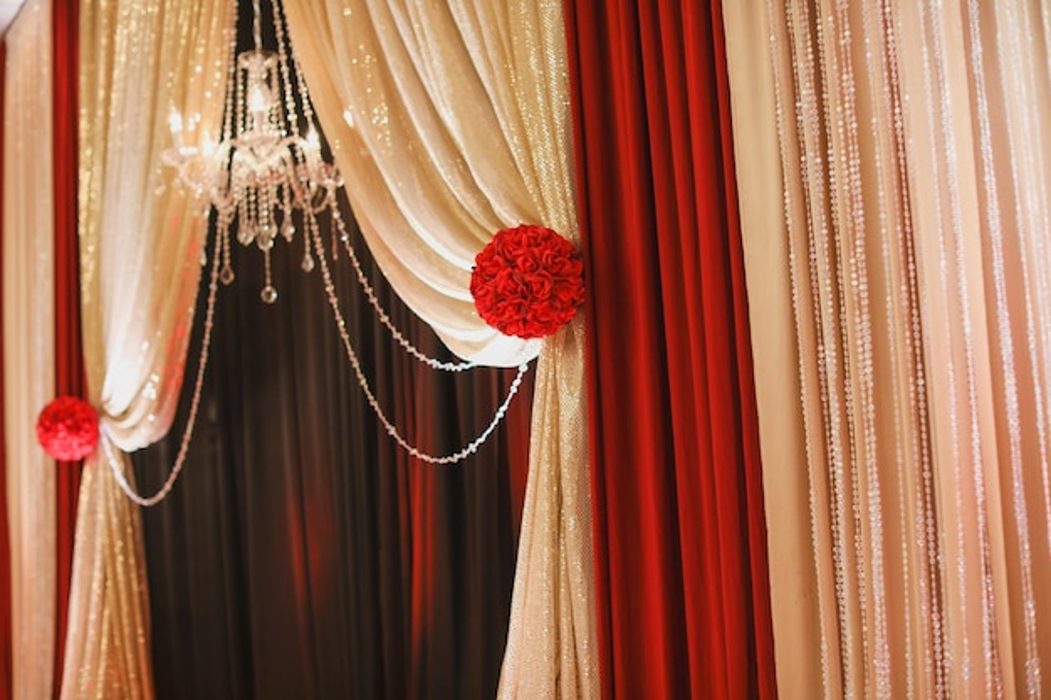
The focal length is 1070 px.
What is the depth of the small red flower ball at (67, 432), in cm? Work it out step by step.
Endpoints: (67, 394), (67, 462)
Physical span ≈ 27.2 cm
Apparent span = 462 - 394 = 68 px
Distance = focal length × physical span / apparent span = 1070 × 27.2 / 68 = 428.0 cm
